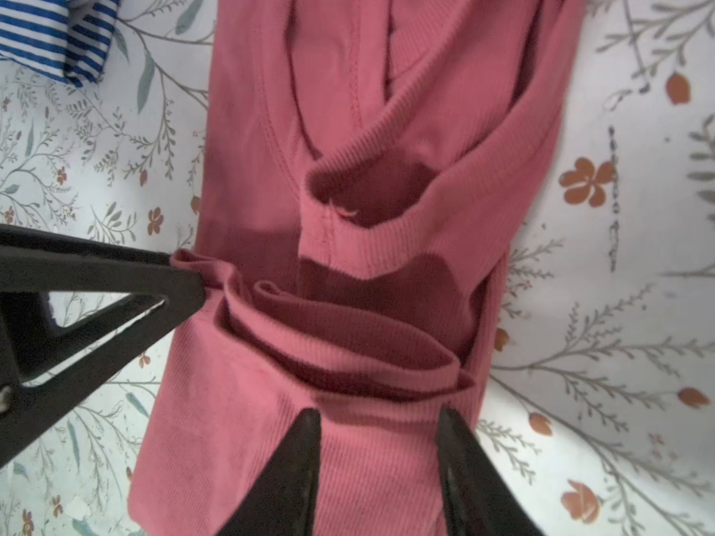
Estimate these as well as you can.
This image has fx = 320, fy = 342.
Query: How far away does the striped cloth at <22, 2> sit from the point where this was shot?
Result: about 231 mm
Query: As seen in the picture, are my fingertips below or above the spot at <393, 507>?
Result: above
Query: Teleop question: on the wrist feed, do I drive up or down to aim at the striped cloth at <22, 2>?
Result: up
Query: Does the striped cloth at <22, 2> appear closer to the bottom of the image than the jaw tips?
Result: no
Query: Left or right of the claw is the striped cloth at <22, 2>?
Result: left
